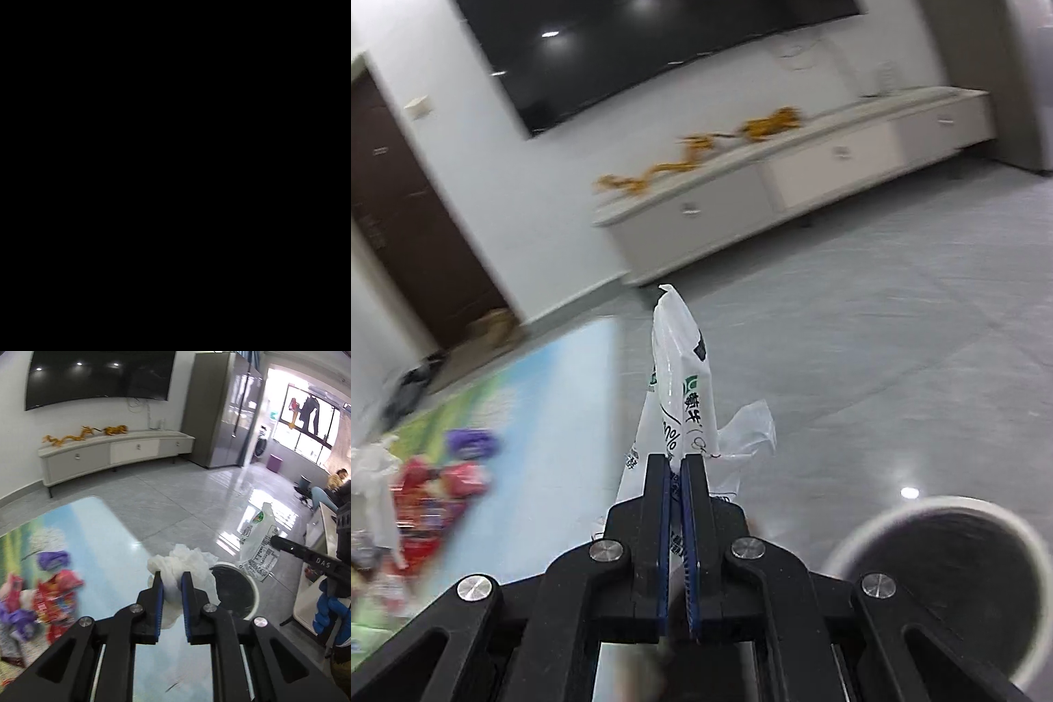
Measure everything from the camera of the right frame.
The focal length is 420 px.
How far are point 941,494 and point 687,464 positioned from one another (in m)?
0.707

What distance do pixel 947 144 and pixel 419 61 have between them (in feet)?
7.678

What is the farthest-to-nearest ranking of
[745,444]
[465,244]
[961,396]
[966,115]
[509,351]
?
[465,244] → [509,351] → [966,115] → [961,396] → [745,444]

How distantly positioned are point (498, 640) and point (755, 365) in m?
1.092

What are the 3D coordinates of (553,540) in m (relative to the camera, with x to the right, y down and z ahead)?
(-0.111, 0.145, 0.284)

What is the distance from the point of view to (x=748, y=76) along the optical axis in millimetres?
1497

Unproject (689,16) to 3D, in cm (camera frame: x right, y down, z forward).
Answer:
(-2.1, -133.0, 128.1)

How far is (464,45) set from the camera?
1207mm

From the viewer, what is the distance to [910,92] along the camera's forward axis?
1510 mm

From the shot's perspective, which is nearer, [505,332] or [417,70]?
[417,70]

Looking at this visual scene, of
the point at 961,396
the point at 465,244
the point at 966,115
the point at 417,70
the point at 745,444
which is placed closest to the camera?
the point at 745,444

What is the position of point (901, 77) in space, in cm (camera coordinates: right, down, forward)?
(98.7, -131.4, 154.9)

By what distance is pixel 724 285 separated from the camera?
5.182ft

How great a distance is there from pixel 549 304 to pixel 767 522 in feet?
5.104

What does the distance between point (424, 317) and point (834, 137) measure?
8.778ft

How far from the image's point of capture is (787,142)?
4.622 feet

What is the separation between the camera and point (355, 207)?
193.5 cm

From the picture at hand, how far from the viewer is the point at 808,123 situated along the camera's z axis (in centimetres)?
151.1

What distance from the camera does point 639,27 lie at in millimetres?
1280

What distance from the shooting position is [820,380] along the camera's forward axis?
39.02 inches

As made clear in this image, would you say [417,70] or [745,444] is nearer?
[745,444]

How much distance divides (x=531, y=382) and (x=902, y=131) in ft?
5.527

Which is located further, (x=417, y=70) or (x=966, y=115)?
(x=966, y=115)
